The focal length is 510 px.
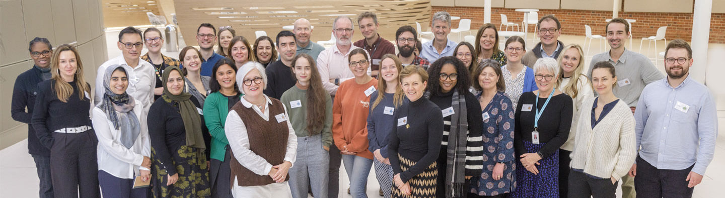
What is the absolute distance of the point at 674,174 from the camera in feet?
10.1

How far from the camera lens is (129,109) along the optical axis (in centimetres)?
310

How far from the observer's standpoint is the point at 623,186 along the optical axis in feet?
12.3

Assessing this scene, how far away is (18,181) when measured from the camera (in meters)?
4.68

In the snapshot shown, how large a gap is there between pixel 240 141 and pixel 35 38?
6.63ft

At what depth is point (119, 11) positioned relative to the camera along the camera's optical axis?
772 inches

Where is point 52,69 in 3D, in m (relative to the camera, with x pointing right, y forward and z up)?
(-1.93, 3.18, 0.19)

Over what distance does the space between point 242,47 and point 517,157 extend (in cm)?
224

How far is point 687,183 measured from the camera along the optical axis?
306 cm

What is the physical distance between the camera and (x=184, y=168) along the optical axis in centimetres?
316

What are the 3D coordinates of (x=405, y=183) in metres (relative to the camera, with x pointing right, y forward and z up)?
(0.25, 2.93, -0.49)

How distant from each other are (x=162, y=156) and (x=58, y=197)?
0.85 metres

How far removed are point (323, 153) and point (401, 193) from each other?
2.29 feet

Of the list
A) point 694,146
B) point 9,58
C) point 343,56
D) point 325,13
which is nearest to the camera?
point 694,146

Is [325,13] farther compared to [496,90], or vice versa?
[325,13]

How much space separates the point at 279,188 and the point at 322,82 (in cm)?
125

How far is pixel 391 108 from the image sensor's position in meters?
3.17

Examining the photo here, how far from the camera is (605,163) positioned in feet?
9.72

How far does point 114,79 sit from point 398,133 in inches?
67.3

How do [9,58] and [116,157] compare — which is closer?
[116,157]

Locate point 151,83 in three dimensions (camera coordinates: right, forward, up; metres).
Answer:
(-1.58, 3.81, 0.11)

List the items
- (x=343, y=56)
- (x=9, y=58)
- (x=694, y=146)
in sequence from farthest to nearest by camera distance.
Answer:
(x=9, y=58)
(x=343, y=56)
(x=694, y=146)

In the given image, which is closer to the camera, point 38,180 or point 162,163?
point 162,163
